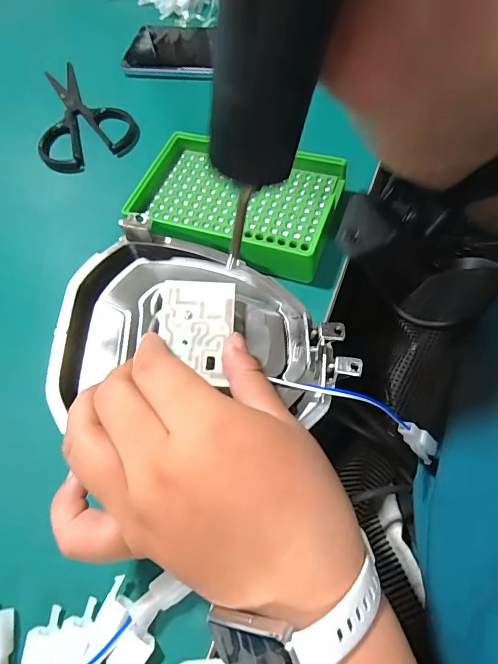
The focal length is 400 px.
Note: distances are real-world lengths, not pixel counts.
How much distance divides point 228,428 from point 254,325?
8.9 cm

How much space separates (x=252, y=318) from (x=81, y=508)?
0.125 m

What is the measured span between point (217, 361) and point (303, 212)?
13.4 centimetres

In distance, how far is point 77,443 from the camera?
0.160m

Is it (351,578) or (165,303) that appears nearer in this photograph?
(351,578)

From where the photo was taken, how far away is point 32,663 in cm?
17.9

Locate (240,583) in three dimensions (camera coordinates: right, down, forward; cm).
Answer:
(-0.3, 9.3, 15.0)

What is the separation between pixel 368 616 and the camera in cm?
15.0

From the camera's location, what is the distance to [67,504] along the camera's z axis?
0.162m

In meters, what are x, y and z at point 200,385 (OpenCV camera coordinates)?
(-0.020, 0.022, 0.163)

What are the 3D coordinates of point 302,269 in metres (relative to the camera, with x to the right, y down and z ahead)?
(0.034, -0.040, 0.260)

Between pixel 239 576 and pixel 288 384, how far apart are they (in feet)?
0.309

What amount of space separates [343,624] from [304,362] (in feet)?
0.386

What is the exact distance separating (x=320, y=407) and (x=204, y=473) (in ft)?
0.314

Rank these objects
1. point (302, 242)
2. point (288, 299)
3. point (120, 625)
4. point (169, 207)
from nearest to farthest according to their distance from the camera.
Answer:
point (120, 625)
point (288, 299)
point (302, 242)
point (169, 207)

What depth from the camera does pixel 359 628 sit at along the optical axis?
14.7 centimetres

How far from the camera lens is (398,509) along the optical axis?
0.956 feet

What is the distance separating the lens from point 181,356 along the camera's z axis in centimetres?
20.6

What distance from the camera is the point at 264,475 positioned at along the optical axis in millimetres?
146

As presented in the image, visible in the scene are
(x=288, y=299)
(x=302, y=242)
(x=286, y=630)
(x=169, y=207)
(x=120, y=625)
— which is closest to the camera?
(x=286, y=630)

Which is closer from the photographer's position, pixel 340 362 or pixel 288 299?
pixel 340 362

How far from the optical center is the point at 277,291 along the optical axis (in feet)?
0.801
